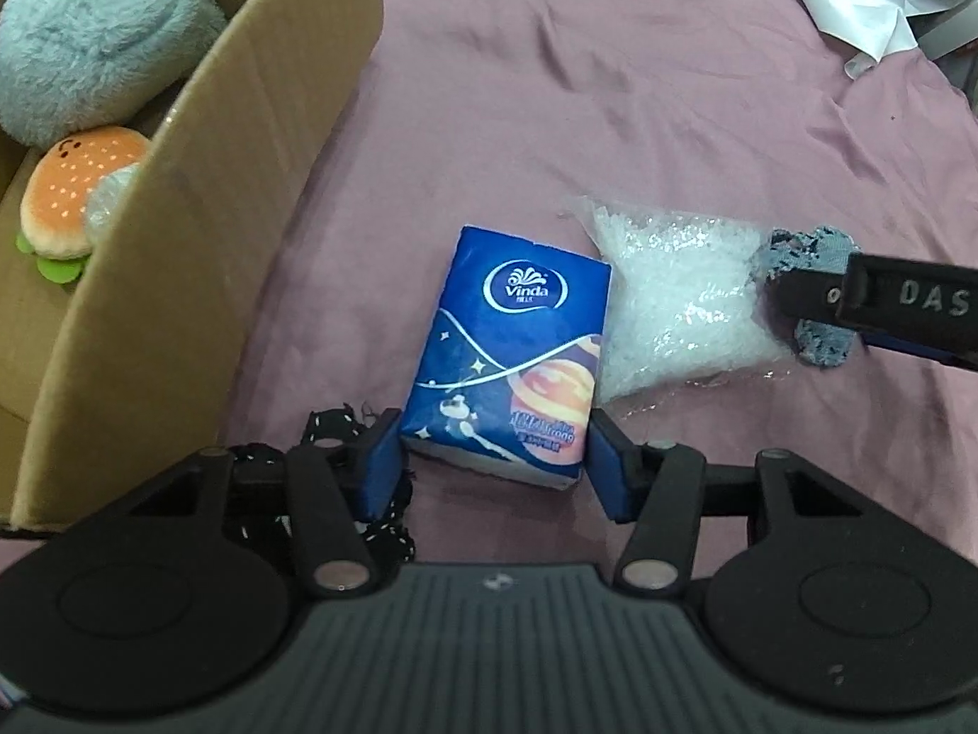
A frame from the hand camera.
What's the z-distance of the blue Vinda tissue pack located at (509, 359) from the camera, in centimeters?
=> 13.8 cm.
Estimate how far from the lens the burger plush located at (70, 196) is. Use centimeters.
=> 13.1 cm.
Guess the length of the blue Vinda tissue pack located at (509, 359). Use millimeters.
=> 68 mm.
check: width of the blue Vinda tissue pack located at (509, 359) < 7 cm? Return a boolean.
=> True
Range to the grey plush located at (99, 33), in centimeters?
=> 11.6 cm.
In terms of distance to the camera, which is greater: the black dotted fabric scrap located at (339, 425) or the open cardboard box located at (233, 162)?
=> The black dotted fabric scrap.
